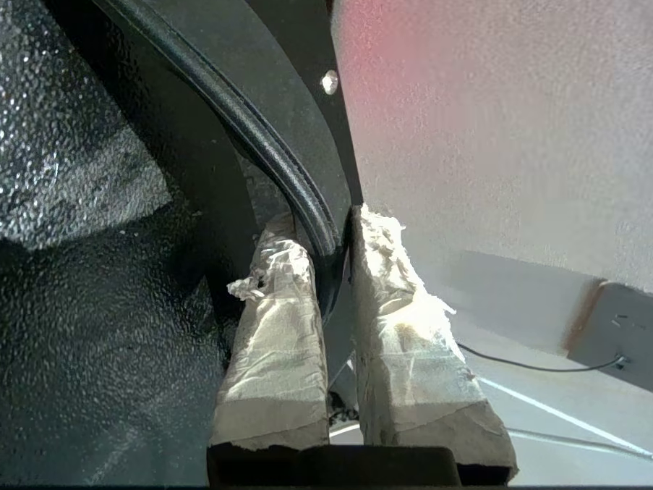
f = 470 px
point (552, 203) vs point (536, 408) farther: Point (536, 408).
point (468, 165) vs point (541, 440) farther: Point (541, 440).
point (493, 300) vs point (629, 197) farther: Point (493, 300).
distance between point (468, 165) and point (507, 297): 202mm.
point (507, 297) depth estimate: 523mm.
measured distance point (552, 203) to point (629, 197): 52mm.
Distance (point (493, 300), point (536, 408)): 308mm.
